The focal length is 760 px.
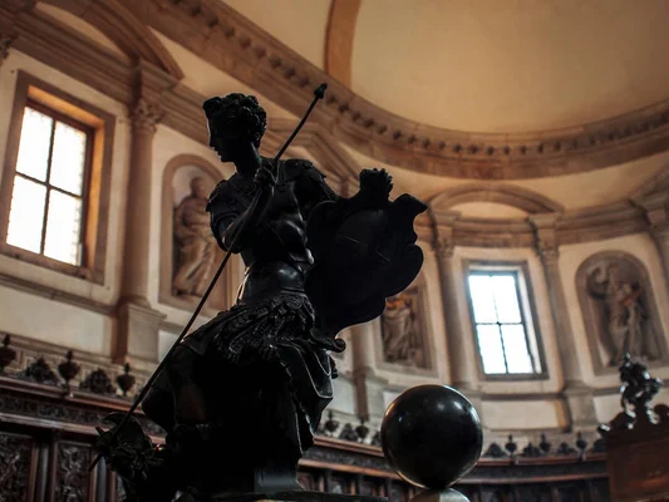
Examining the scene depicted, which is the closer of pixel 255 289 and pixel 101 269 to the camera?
pixel 255 289

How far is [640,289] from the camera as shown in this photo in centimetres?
1481

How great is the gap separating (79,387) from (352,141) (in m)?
8.58

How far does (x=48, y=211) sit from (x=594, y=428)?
32.3ft

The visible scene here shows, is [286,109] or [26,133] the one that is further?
[286,109]

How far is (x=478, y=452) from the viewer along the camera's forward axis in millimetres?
3754

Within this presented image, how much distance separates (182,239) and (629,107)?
10.2m

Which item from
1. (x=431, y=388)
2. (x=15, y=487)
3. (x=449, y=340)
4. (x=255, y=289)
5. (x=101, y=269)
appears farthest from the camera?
(x=449, y=340)

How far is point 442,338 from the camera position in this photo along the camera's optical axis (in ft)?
46.5

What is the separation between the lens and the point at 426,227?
1507cm

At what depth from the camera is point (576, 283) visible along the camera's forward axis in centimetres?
1527

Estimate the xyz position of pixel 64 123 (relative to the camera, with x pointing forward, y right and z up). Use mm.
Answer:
(10141, -3566, 1684)

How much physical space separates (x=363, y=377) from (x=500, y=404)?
3277 mm

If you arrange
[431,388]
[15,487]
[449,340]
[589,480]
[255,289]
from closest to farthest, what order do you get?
[255,289], [431,388], [15,487], [589,480], [449,340]

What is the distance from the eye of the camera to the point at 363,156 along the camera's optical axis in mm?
14719

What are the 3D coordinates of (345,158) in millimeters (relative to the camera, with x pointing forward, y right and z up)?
(13717, 204, 1660)

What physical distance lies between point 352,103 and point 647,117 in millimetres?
6102

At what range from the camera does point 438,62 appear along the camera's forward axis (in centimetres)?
1578

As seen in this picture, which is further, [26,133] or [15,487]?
[26,133]

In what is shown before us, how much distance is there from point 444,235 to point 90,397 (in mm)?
9212

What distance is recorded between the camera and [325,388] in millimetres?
2759

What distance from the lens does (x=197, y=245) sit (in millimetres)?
10573

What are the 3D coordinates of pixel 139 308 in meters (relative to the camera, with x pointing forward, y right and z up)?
(9.24, -2.35, -0.69)
